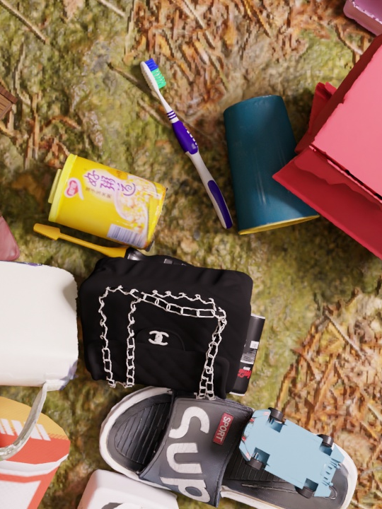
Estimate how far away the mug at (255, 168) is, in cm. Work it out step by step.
Endpoints: (245, 99), (279, 227)
True size ≈ 12.8 cm
Size in the image = √((279 − 245)² + (227 − 99)²) = 132 px
Focal length ≈ 650 px
Distance = focal length × true size ÷ size in the image = 650 × 12.8 ÷ 132 = 63.0 cm
